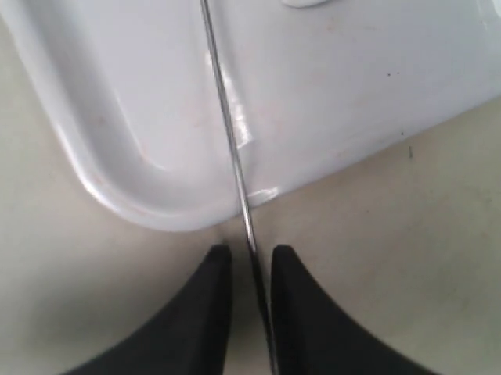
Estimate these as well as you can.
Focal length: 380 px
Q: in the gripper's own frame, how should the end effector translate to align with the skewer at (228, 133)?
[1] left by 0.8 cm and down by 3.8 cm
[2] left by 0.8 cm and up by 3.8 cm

2

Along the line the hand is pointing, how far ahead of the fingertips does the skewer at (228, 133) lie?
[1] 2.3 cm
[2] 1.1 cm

1

